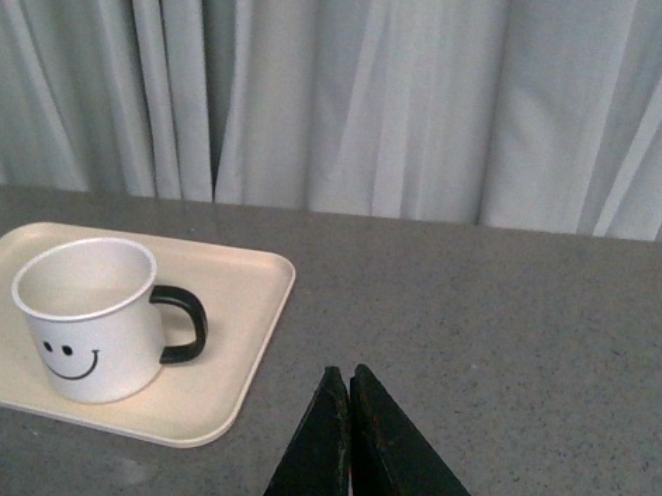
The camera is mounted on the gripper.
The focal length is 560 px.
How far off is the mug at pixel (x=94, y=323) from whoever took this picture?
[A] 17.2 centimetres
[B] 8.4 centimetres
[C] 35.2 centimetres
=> C
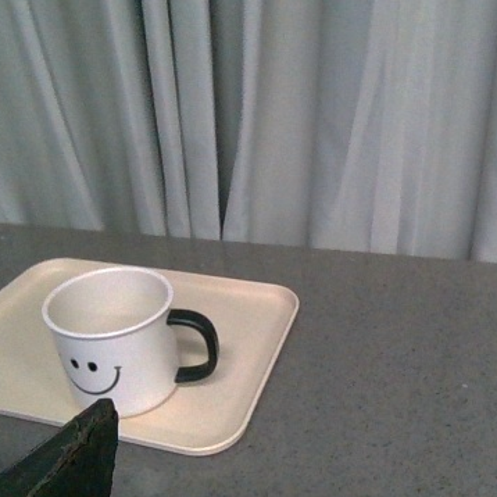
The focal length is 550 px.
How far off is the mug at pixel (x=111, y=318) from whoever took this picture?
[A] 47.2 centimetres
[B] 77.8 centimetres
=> A
